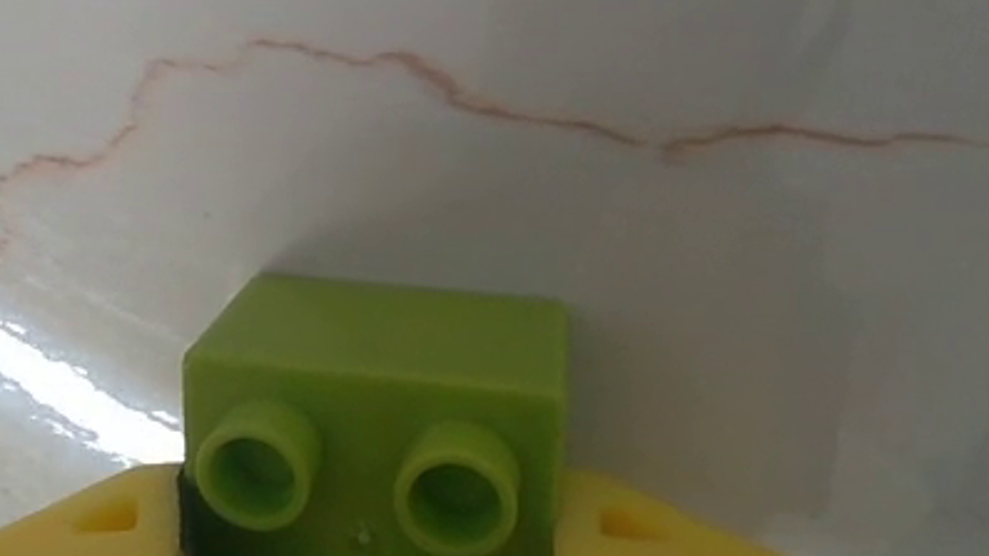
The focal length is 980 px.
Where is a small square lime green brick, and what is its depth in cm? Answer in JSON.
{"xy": [372, 422], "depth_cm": 8.0}
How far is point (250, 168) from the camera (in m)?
0.10
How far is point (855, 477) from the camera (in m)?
0.09
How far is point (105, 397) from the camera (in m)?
0.11
